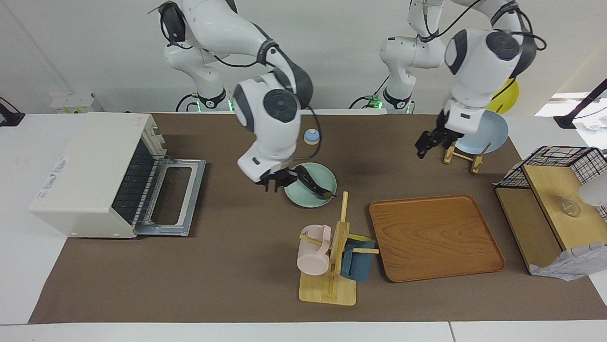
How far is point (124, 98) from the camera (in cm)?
189.7
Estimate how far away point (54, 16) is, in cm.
146.3
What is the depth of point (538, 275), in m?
0.858
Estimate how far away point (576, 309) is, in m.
0.821
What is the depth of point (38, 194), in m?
0.756
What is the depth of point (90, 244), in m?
0.896
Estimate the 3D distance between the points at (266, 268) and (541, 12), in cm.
190.3
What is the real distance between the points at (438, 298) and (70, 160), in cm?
111.3
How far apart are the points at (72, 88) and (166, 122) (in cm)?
110.3
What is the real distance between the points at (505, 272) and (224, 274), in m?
0.835
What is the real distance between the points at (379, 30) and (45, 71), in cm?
192.5
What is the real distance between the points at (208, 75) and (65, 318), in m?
0.920
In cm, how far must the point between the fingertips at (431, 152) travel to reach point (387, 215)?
25.3
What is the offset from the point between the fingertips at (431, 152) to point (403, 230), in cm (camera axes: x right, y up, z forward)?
-4.9, -24.4, 9.6
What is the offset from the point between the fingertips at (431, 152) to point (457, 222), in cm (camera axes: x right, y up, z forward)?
13.9, -22.1, 12.1
